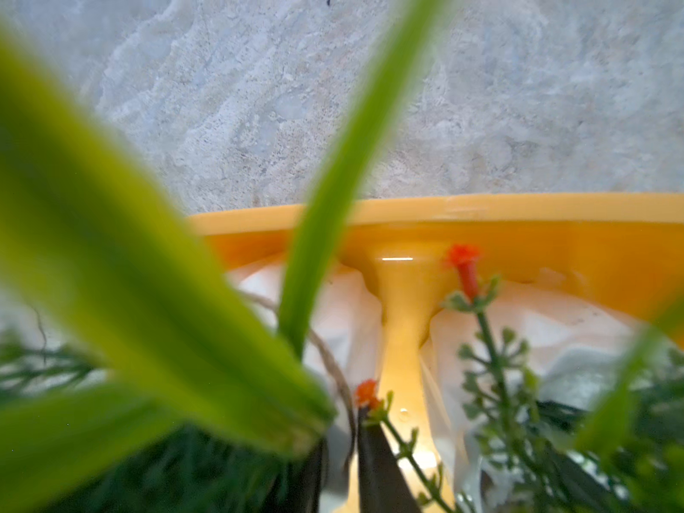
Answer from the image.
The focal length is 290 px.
**Question:** Work out how far point column 288, row 81 is from the camera's viewpoint. Use inches. Round it. Tell me briefly.
**Answer:** 6 inches or so.

**Question:** Looking at this photo, what's the depth of point column 315, row 34? Use inches. Round it. Tell me briefly.
**Answer:** It's roughly 6 inches from the lens.

**Question:** Range to point column 652, row 68? Use inches. Round it. Tell me briefly.
**Answer:** About 5 inches.

**Question:** Is point column 460, row 171 more in the foreground than point column 110, row 100? Yes or no?
**Answer:** Yes.

**Question:** Looking at this photo, what's the depth of point column 335, row 54? Use inches. Round it. Tell me briefly.
**Answer:** Around 6 inches.

**Question:** Estimate the camera's range to point column 593, row 148. Use inches. Round it. Tell me briefly.
**Answer:** About 5 inches from the camera.

**Question:** Straight-line distance, point column 110, row 100 to point column 335, row 54? Use inches. Round it. Tell me briefly.
**Answer:** Looks like 5 inches.

